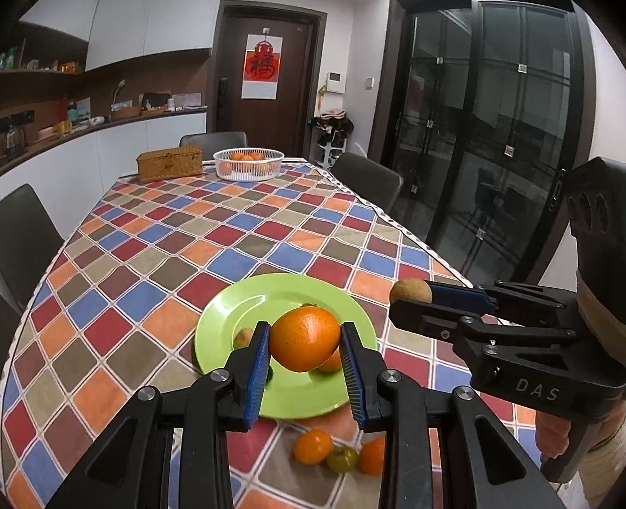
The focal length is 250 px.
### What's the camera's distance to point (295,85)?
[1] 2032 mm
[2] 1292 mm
1

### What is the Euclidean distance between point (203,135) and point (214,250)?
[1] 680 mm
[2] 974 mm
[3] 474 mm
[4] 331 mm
2

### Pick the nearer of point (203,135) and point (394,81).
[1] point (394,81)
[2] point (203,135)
2

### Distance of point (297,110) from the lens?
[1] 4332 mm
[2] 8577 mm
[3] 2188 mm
3

